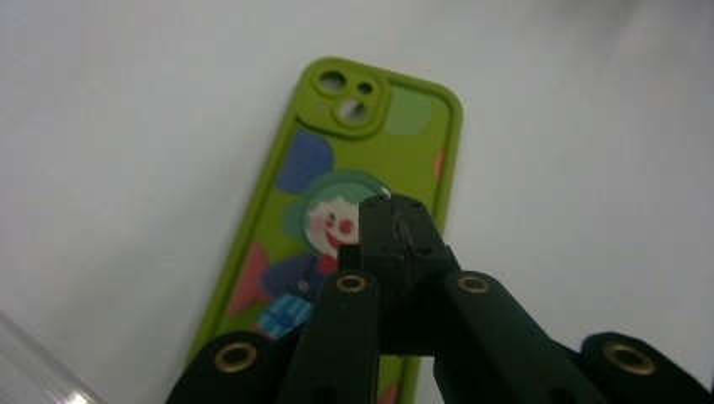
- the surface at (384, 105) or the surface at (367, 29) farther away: surface at (367, 29)
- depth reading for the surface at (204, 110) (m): 0.169
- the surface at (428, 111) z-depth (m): 0.165
